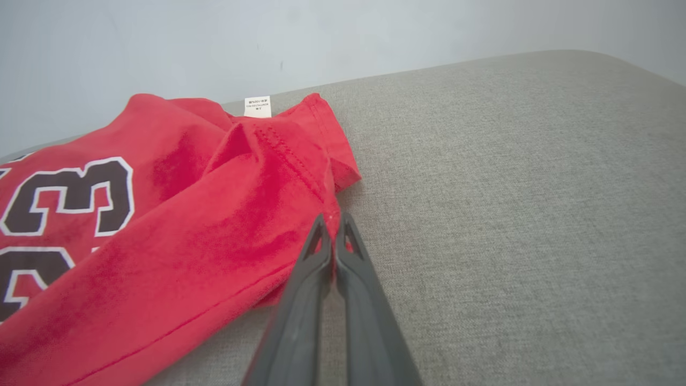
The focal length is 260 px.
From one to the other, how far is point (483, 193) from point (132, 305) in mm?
192

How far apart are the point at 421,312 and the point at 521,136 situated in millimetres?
154

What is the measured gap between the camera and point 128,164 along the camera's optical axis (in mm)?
141

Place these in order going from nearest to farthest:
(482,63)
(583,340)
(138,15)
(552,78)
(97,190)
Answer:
(583,340) < (97,190) < (552,78) < (482,63) < (138,15)

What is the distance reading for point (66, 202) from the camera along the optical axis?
0.142 m

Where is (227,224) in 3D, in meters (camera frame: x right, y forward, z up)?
(-0.057, 0.126, -0.005)

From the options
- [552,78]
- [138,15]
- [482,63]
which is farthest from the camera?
[138,15]

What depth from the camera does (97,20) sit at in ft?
1.405

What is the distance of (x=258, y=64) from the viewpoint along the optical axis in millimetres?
482

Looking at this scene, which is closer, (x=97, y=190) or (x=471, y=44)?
(x=97, y=190)

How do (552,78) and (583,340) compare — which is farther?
(552,78)

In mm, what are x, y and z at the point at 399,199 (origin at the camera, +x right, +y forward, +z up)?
(34, 163, 9)

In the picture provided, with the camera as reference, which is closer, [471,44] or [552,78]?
[552,78]

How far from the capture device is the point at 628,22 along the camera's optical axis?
0.416 m

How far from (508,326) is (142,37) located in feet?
2.168

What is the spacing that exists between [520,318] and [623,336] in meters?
0.039

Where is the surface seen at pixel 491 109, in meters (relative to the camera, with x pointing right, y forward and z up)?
(0.125, 0.220, 0.090)

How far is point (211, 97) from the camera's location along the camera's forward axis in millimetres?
522

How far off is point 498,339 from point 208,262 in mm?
132

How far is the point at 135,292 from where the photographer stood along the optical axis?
11.6 centimetres

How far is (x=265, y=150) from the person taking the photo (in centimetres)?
13.6

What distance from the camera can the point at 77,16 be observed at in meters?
0.422

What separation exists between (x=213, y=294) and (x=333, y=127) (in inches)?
6.02
